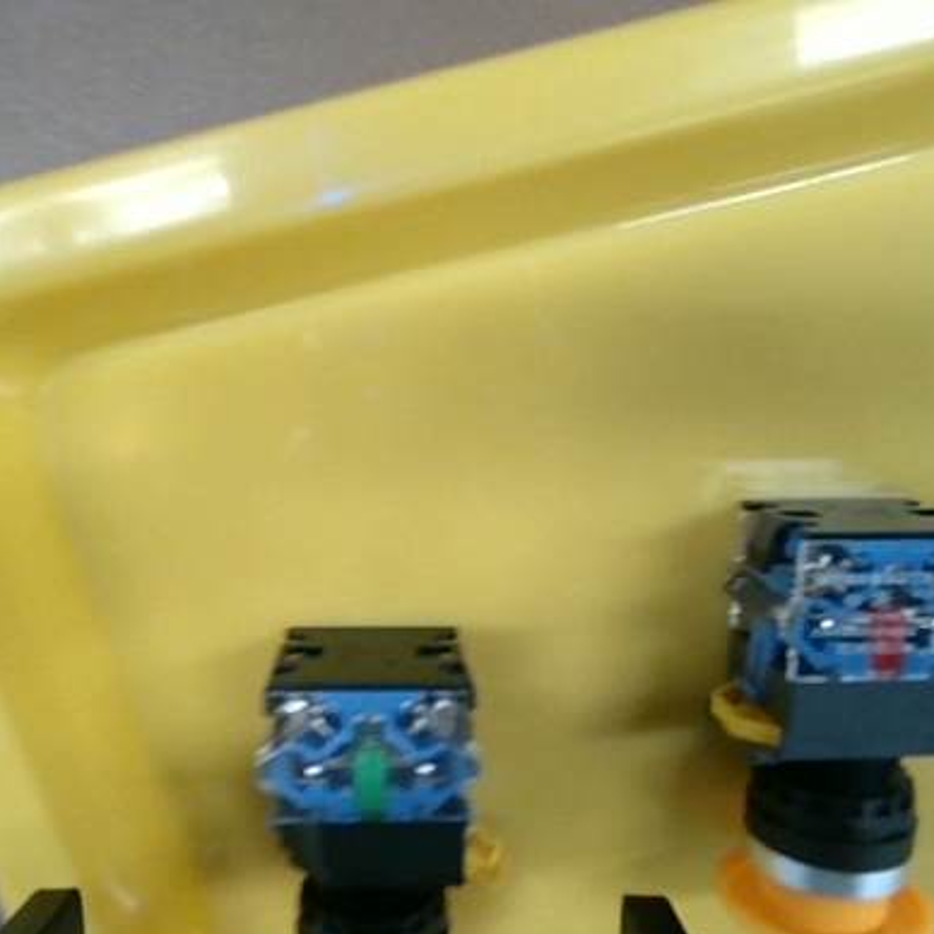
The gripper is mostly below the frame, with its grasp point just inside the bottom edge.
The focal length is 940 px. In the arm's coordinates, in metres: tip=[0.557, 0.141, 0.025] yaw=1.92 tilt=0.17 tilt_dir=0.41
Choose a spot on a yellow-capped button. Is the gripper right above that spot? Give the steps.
Yellow-capped button: pixel (371, 834)
Spot straight below the gripper: (363, 920)
Error right in the image ≈ 0.002 m
Error up in the image ≈ 0.018 m
Image right, in the arm's axes = (cos(yaw), sin(yaw)) = (cos(1.92), sin(1.92)) = (-0.342, 0.940)
Image up, in the arm's axes = (-sin(yaw), cos(yaw)) = (-0.940, -0.342)
Move = error right · image right + error up · image up = 0.002 · (-0.342, 0.940) + 0.018 · (-0.940, -0.342) = (-0.018, -0.004) m
New position = tip + move = (0.557, 0.141) + (-0.018, -0.004) = (0.539, 0.137) m
Length of the move = √((-0.018)² + (-0.004)²) = 0.018 m
Lined up (within 0.02 m)? 0.018 < 0.02, so yes
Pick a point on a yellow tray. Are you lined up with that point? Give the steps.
Yellow tray: pixel (615, 311)
Spot straight below the gripper: (363, 920)
Error right in the image ≈ 0.046 m
Error up in the image ≈ 0.103 m
Image right, in the arm's axes = (cos(yaw), sin(yaw)) = (cos(1.92), sin(1.92)) = (-0.342, 0.940)
Image up, in the arm's axes = (-sin(yaw), cos(yaw)) = (-0.940, -0.342)
Move = error right · image right + error up · image up = 0.046 · (-0.342, 0.940) + 0.103 · (-0.940, -0.342) = (-0.113, 0.008) m
New position = tip + move = (0.557, 0.141) + (-0.113, 0.008) = (0.444, 0.149) m
Length of the move = √((-0.113)² + 0.008²) = 0.113 m
Lined up (within 0.02 m)? 0.113 ≥ 0.02, so no
